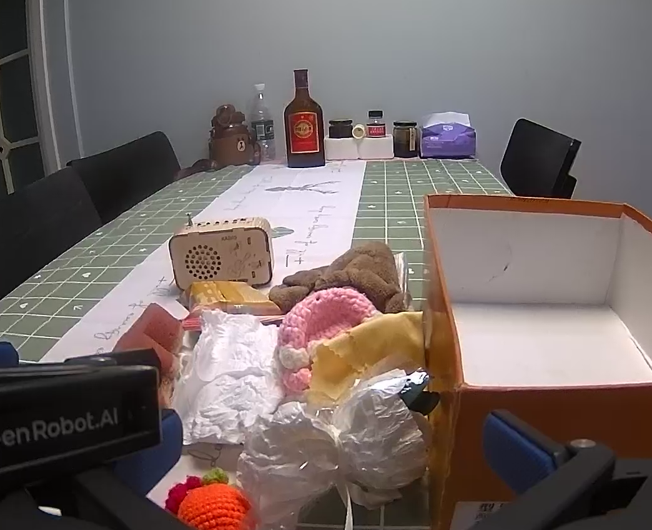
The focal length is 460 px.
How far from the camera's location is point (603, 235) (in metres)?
0.42

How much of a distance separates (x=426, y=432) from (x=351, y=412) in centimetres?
4.3

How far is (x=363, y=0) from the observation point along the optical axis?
3.829 ft

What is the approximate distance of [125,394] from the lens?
9.3 centimetres

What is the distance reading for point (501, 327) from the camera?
0.42 m

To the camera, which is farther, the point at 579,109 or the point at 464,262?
the point at 579,109

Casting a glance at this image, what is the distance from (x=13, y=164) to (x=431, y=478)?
199.4 centimetres

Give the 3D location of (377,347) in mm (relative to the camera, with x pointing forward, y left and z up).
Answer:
(300, -33, -53)

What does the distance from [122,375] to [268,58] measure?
132.8 centimetres

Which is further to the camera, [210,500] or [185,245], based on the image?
[185,245]

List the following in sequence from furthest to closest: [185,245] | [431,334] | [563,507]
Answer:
[185,245], [431,334], [563,507]

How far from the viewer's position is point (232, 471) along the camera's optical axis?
0.28 m

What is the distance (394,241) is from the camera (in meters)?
0.65

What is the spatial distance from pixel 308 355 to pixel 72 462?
23.4cm

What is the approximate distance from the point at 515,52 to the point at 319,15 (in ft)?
1.85

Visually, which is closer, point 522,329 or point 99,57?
point 522,329

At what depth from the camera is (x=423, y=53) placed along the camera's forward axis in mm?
1208

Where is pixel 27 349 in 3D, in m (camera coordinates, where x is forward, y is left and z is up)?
(0.438, 0.331, -0.086)

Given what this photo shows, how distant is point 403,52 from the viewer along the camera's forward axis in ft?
3.99

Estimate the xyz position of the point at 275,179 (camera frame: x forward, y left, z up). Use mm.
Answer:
(1096, 120, 203)

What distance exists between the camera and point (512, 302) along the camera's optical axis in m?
0.46

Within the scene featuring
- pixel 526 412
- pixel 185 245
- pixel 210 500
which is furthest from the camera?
pixel 185 245

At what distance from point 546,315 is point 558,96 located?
3.424 ft
